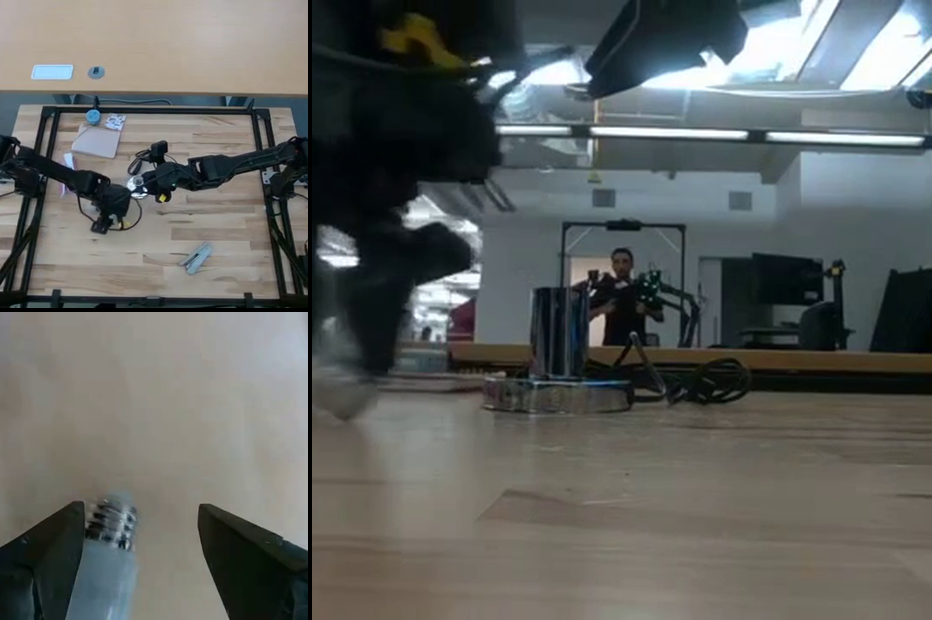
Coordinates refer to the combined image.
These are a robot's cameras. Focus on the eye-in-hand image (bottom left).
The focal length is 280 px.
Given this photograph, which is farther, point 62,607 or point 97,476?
point 97,476

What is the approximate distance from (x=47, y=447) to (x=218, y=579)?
3.42 inches

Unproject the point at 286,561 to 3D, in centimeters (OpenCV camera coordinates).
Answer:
(2.9, 2.1, 6.6)

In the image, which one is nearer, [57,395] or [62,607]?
[62,607]

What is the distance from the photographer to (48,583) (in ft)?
0.22

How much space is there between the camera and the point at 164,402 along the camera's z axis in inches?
5.42

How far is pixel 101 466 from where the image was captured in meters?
0.13

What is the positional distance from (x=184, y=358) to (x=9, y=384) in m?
0.08

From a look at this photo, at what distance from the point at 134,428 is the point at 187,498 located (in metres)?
0.04

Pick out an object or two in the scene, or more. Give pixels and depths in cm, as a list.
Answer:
- lightbulb (108, 543): 12.5 cm

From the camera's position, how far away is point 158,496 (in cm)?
13.9

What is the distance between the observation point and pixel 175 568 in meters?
0.14

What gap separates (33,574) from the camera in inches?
2.23

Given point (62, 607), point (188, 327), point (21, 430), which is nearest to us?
point (62, 607)

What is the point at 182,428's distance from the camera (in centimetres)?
14.1

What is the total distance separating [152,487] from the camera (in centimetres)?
13.8

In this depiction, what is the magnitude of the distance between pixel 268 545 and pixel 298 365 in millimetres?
123

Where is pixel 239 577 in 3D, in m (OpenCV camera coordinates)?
(0.023, 0.031, 0.080)
